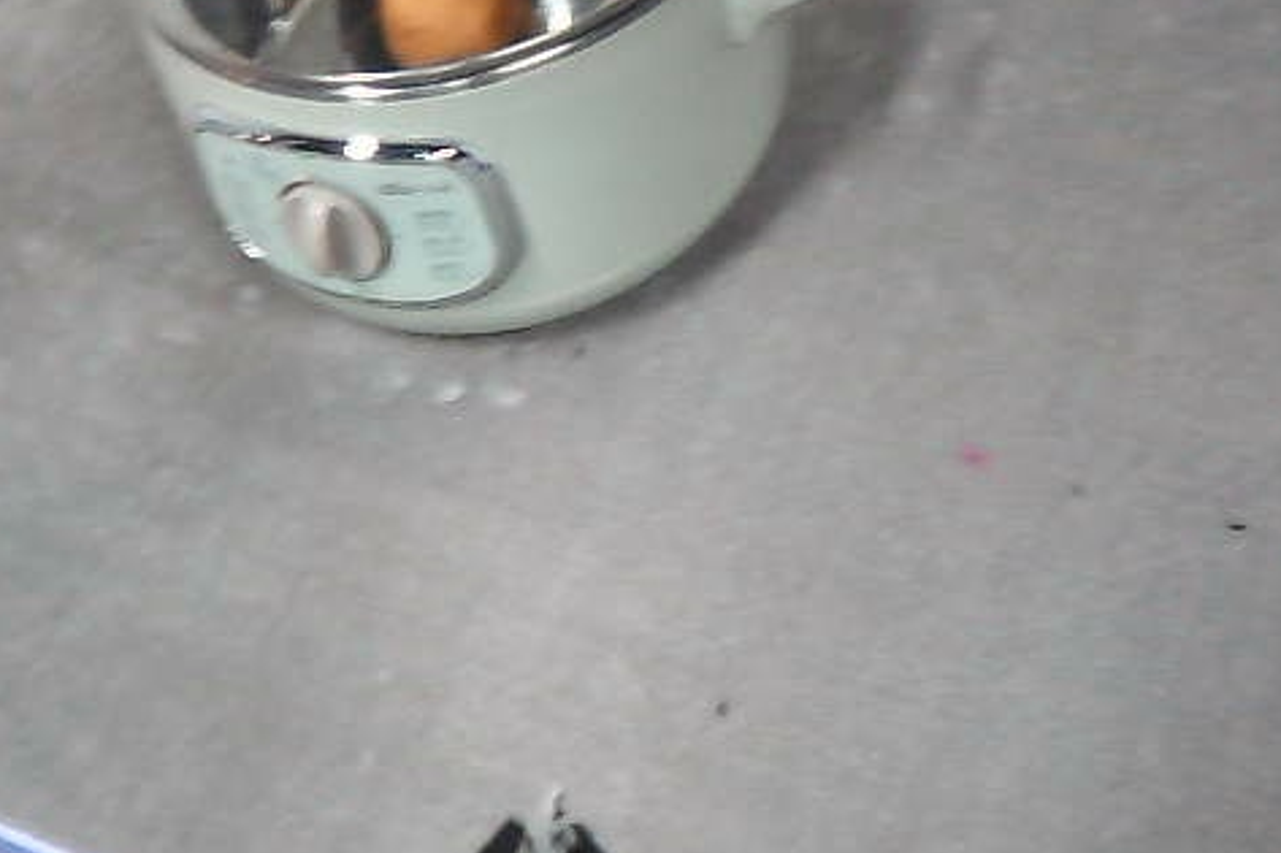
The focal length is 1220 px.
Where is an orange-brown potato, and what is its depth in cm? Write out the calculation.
Position in the image: (442, 12)
Opposite edges: (380, 14), (529, 14)
Apparent size = 529 - 380 = 149 px
Physical size ~ 5.9 cm
Depth = focal length * physical size / apparent size = 1220 * 5.9 / 149 = 48.3 cm
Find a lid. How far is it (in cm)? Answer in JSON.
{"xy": [293, 31], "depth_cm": 48.3}
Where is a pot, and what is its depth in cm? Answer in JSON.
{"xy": [505, 188], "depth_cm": 40.5}
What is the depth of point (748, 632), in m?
0.426
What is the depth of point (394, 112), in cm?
38.3
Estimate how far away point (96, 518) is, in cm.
48.9
